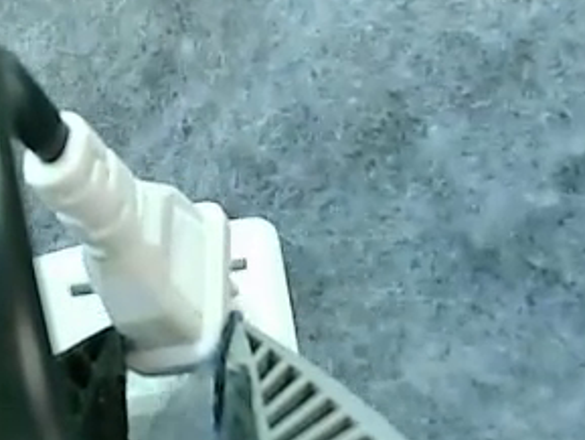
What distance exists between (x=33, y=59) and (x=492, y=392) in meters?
0.103

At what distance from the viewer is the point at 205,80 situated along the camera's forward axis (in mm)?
169

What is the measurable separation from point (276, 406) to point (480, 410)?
1.99 inches

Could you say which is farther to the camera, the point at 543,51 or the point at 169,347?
the point at 543,51

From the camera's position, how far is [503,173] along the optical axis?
160mm

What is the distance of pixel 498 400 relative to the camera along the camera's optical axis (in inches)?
5.93

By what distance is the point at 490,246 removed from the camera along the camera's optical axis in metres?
0.157

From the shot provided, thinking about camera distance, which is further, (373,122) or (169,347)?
(373,122)

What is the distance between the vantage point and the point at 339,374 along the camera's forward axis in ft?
0.504

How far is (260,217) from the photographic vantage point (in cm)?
15.6

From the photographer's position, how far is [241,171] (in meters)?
0.164

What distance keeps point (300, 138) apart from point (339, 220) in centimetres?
1.7

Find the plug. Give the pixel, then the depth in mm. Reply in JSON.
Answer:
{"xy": [154, 270], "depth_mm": 119}

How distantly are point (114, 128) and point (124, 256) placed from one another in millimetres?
59

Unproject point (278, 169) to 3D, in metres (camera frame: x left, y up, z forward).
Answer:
(0.003, 0.009, 0.164)

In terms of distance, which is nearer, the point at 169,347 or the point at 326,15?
the point at 169,347

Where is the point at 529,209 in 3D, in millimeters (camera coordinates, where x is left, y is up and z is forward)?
(-39, 2, 158)

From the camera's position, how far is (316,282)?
15.8cm
